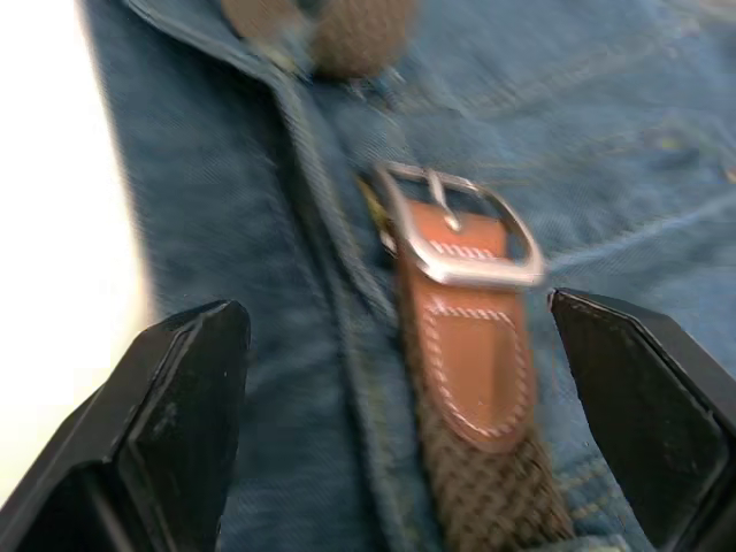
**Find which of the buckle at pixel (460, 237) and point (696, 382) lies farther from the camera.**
buckle at pixel (460, 237)

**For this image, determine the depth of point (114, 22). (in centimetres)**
15.7

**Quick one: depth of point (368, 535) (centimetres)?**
9.3

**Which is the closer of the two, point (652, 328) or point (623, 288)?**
point (652, 328)

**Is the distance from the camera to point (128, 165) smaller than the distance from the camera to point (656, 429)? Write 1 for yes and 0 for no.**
0

